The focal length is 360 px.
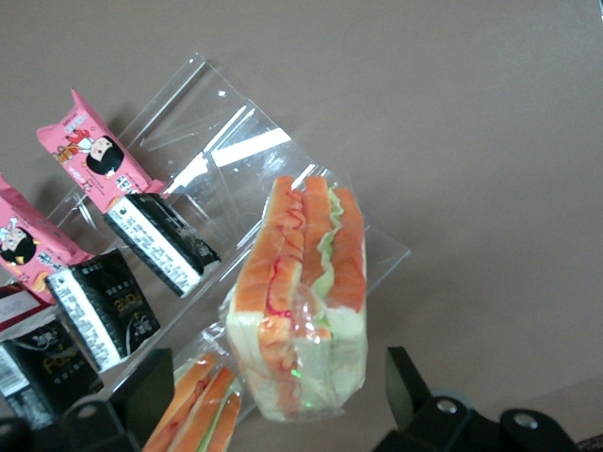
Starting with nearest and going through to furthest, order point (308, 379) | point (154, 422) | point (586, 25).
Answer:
point (154, 422)
point (308, 379)
point (586, 25)

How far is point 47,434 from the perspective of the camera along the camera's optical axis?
0.10 meters

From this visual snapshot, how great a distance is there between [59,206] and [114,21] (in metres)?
0.20

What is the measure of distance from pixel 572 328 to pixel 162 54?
20.04 inches

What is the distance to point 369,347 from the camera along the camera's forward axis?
1.261 ft

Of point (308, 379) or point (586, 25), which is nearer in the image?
point (308, 379)

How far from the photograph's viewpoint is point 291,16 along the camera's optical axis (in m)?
0.36

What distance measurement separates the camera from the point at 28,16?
0.36 metres

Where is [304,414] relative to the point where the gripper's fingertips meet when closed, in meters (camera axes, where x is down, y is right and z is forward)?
(0.033, 0.009, 0.010)

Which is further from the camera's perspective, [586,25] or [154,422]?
[586,25]

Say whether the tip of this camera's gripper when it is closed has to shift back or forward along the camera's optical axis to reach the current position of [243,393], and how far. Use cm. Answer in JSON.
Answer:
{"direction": "forward", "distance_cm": 7.8}

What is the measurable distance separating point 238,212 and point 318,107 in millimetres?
134

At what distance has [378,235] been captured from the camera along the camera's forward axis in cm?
37.4

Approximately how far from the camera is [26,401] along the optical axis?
24.5 cm

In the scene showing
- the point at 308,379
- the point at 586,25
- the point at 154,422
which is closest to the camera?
the point at 154,422

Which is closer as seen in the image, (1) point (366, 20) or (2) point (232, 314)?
(2) point (232, 314)

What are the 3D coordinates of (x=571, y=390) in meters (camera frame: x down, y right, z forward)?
(0.174, 0.282, 0.382)

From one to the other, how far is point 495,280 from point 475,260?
0.098 feet

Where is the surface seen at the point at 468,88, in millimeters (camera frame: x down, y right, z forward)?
(-139, 163, 360)

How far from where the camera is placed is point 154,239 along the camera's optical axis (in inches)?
9.19

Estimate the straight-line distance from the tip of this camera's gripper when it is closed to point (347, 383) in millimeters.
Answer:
31

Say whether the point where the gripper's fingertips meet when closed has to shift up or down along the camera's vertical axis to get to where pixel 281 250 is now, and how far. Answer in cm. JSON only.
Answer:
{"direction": "up", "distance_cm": 4.4}

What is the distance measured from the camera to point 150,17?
362 millimetres

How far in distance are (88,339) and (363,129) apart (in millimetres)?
295

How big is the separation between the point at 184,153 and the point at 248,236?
10.8cm

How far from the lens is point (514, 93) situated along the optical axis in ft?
1.18

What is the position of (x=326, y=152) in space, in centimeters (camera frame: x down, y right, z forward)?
(-7.6, 2.1, 36.8)
